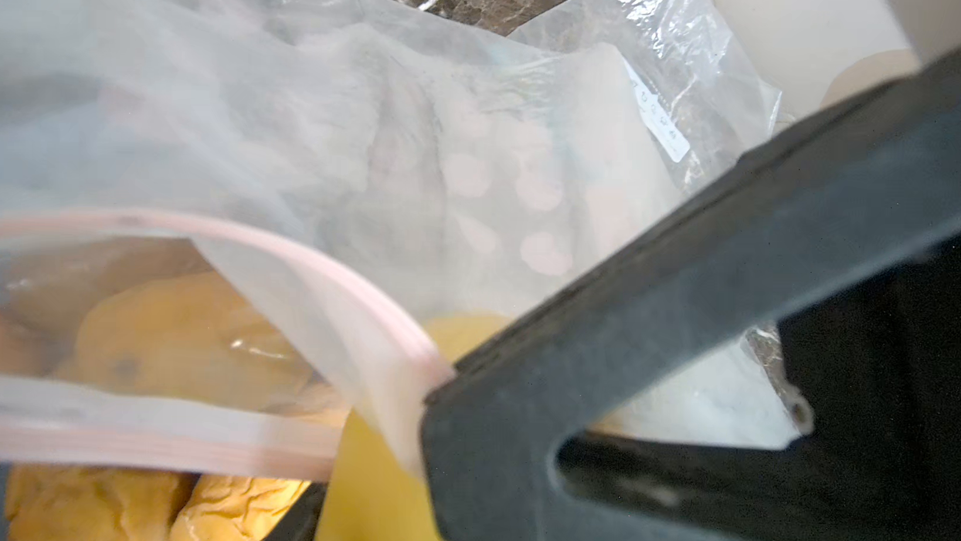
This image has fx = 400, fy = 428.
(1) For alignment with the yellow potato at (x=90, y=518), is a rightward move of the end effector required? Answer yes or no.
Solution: No
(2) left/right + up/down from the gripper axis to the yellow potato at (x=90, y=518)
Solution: The gripper should go 146 mm to the left and 55 mm down.
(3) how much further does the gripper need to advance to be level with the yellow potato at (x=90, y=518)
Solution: Around 28 mm to go.
